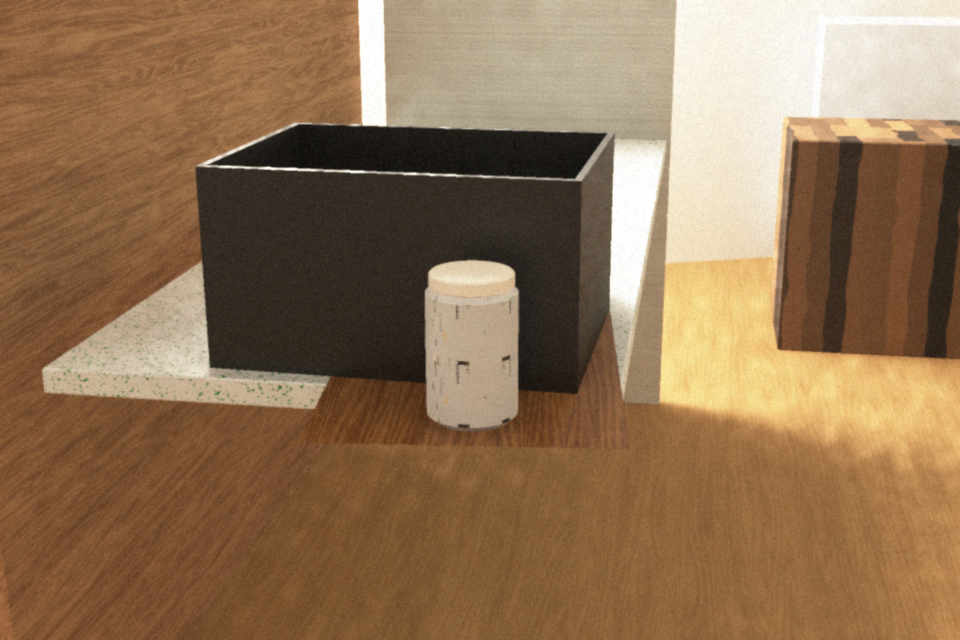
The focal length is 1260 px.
the jar at (471,345) observed depth:
3.8 feet
measured distance pixel (940,454) to the jar at (471,345):
6.0 feet
distance between pixel (400,229) and pixel (106,573):
2.4 feet
nearest pick (pixel (79,9), pixel (940,454)):
Pixel (79,9)
measured depth of pixel (220,466):
6.9 feet
pixel (400,229) camera range:
4.2 feet
distance from camera to pixel (288,350):
4.4 feet
pixel (106,573) range from camera:
5.6 feet
